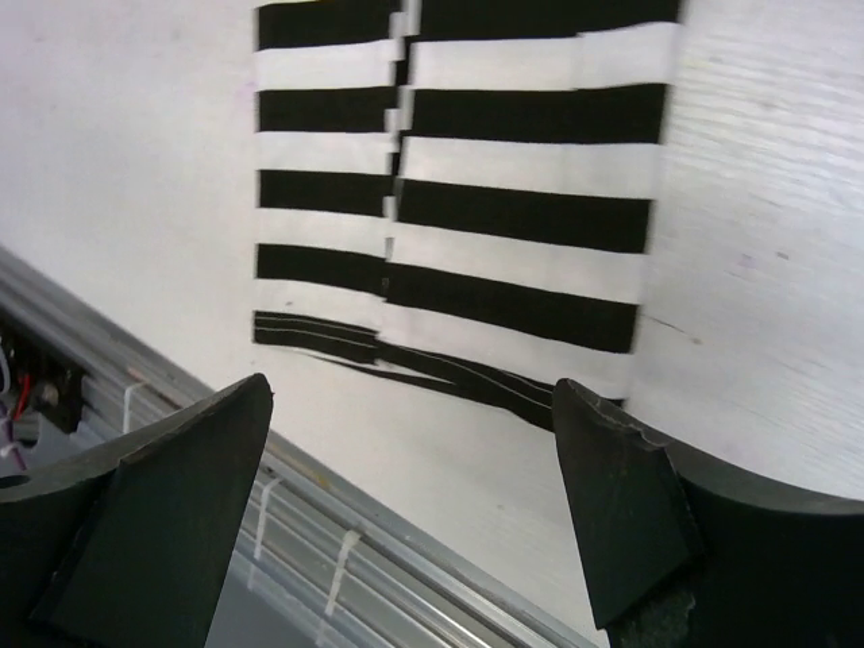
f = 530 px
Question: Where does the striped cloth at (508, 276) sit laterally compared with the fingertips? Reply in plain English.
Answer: The side offset from the fingertips to the striped cloth at (508, 276) works out to 0.039 meters right.

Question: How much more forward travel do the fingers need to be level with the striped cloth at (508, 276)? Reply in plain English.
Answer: The fingertips would draw level with the striped cloth at (508, 276) after a forward move of 0.084 meters.

